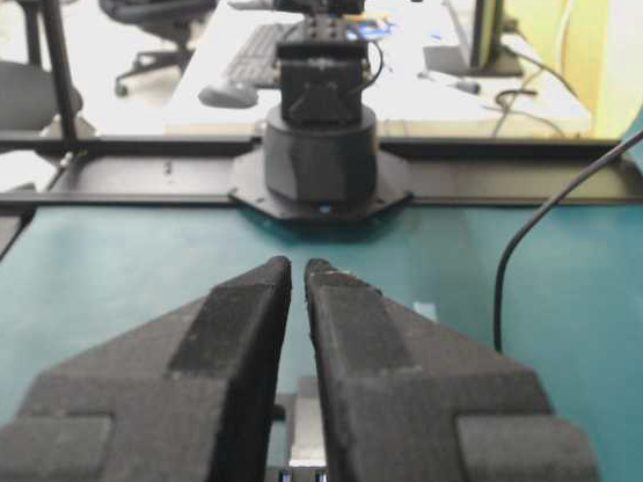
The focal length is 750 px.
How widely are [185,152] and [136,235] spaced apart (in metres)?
0.186

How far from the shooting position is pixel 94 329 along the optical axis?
23.81 inches

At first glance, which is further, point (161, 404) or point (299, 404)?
point (299, 404)

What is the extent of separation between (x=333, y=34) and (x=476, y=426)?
609 millimetres

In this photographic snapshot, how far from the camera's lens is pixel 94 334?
1.970 feet

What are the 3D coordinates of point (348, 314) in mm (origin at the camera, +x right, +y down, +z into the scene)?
(4, 11, 116)

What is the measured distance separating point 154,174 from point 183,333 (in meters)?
0.762

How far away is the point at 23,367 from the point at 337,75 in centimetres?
35.1

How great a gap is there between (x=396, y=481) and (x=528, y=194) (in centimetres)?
80.2

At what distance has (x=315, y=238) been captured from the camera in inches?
29.39

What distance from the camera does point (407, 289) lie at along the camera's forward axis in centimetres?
67.4

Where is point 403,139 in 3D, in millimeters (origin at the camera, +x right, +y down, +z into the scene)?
(100, -123, 916)

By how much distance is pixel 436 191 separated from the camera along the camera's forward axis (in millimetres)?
838

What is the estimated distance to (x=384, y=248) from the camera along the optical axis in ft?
2.408

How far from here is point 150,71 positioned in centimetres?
331.6

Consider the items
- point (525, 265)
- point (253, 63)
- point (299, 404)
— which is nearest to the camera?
point (299, 404)

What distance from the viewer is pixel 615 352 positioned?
0.607 meters

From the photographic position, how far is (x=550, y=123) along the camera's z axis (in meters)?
1.074

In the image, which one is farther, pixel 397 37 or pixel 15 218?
pixel 397 37

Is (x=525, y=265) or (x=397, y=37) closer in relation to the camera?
(x=525, y=265)

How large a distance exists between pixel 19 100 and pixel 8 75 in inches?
7.50

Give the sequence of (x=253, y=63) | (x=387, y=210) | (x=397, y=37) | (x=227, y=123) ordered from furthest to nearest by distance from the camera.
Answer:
1. (x=397, y=37)
2. (x=253, y=63)
3. (x=227, y=123)
4. (x=387, y=210)

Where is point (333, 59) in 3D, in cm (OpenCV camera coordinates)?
(1.0, -15.8, 65.9)
